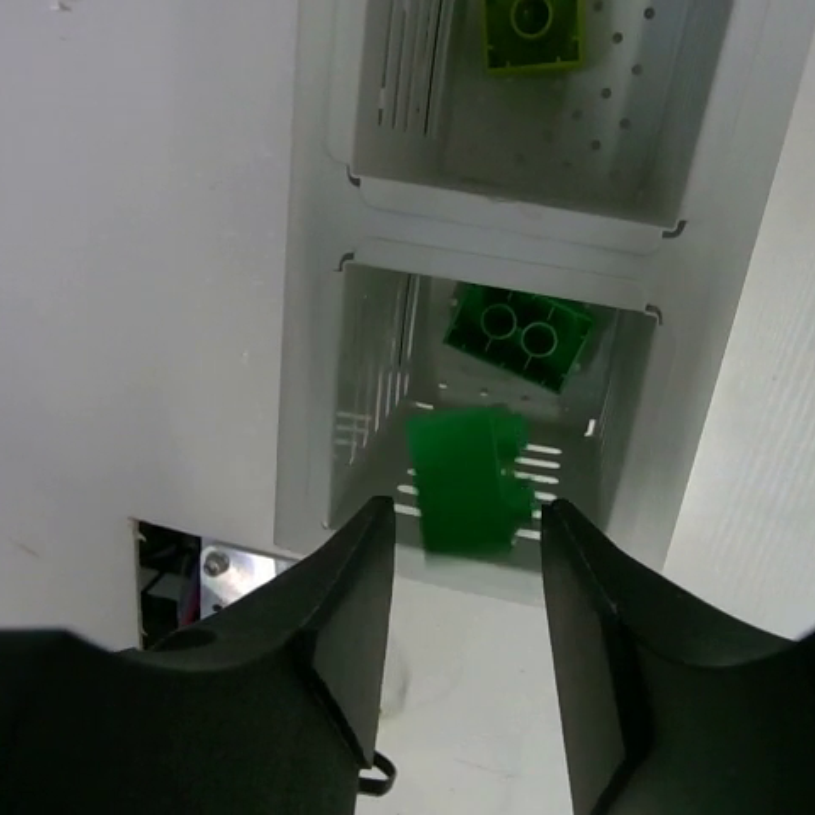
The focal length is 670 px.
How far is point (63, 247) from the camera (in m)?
0.305
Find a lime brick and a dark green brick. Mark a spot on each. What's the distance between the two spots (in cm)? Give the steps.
Lime brick: at (530, 28), depth ≈ 21.3 cm
Dark green brick: at (467, 481), depth ≈ 15.0 cm
Difference across the image ≈ 14.0 cm
Depth difference = 21.3 - 15.0 = 6.3 cm
Distance = √(difference across the image² + depth difference²) = √(14.0² + 6.3²) = 15.4 cm
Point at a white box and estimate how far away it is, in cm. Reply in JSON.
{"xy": [722, 340], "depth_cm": 15.3}
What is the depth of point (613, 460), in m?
0.183
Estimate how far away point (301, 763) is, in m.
0.066
